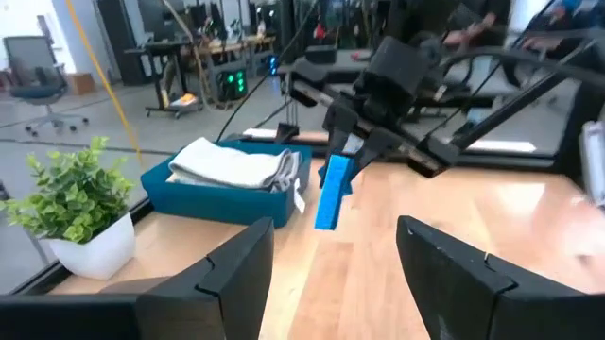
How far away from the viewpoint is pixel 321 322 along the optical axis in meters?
0.320

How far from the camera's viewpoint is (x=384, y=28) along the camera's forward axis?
29.7cm

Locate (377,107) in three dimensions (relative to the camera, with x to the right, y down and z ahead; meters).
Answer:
(0.070, -0.064, 0.295)

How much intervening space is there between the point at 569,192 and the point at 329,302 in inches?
19.15

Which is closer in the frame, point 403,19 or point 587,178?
point 403,19

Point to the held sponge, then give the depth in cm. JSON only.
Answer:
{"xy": [331, 194], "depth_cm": 24.6}

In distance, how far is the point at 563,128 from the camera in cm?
57.1

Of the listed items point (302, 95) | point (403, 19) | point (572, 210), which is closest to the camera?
point (403, 19)

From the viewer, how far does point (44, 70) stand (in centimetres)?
366.0

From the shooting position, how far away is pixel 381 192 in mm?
560

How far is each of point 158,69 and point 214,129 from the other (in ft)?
4.609

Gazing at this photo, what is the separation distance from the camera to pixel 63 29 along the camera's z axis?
4.787 meters

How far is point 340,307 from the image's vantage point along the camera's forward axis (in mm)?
336

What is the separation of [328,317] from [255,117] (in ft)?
12.001

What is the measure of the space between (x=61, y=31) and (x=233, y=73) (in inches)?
111.16

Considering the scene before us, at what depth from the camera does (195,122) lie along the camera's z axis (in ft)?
12.921

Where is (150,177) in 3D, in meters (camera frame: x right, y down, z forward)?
(-0.254, 0.006, 0.504)

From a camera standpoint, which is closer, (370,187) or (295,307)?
(295,307)
